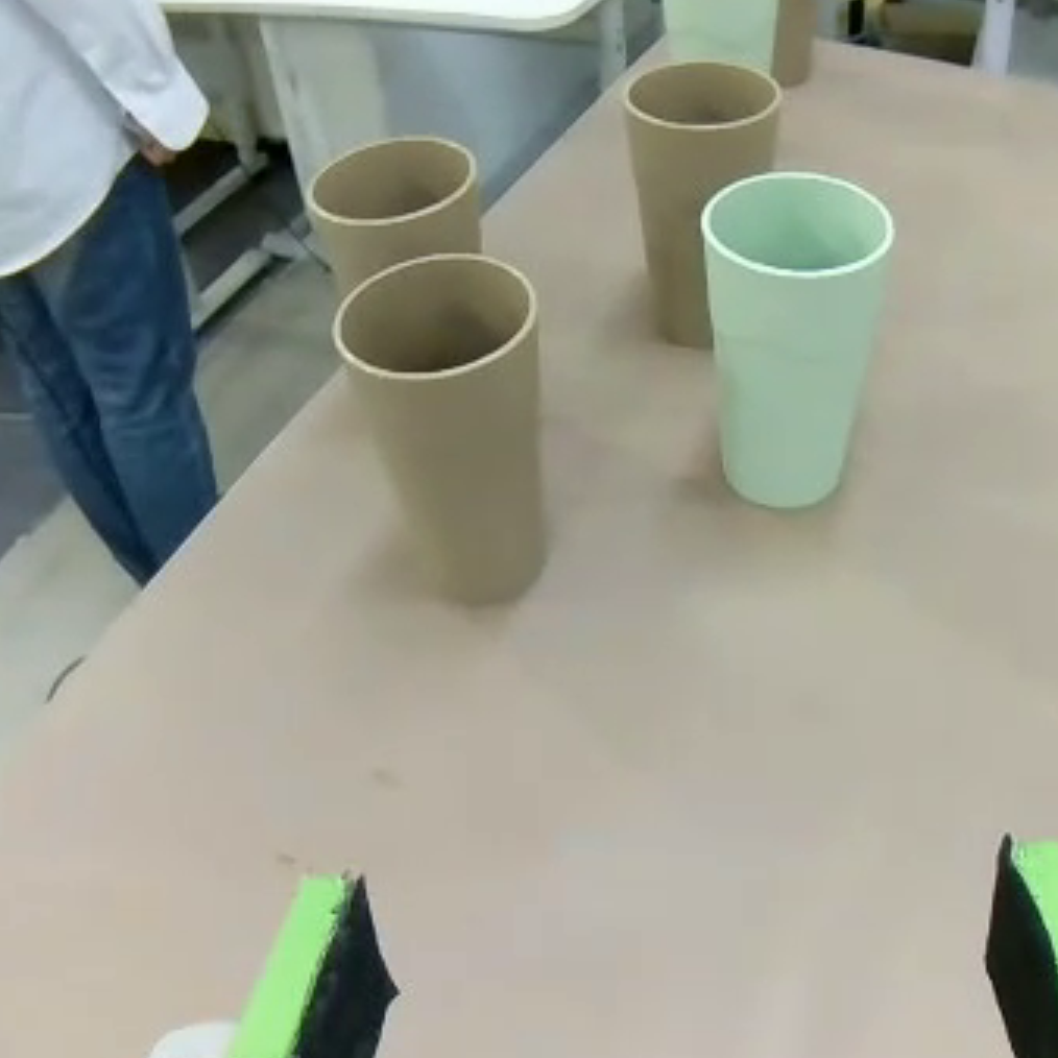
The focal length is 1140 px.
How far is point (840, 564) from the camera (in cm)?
57.5
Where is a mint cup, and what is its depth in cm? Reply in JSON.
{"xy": [793, 374], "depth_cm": 52.4}
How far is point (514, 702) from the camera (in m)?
0.534
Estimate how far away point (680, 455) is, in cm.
63.8
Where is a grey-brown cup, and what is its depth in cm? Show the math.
Position in the image: (436, 333)
Edges: (433, 258), (447, 596)
Size in the image = √((447 - 433)² + (596 - 258)²) = 338 px
Actual size ≈ 16.7 cm
Depth = focal length × actual size / size in the image = 1140 × 16.7 / 338 = 56.3 cm
